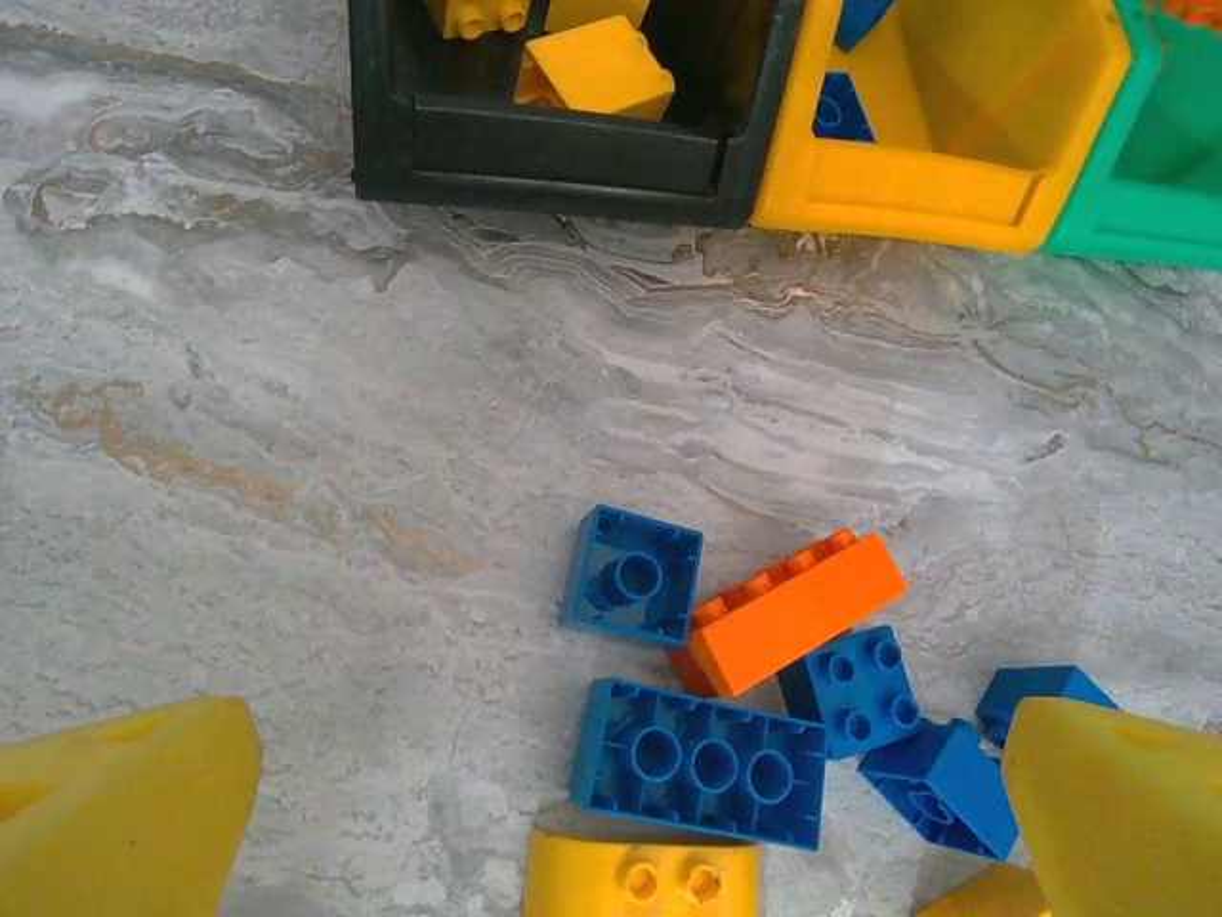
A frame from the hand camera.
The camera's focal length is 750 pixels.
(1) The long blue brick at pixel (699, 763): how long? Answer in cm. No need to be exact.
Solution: 7
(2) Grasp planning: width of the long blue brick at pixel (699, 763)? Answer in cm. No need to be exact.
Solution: 3
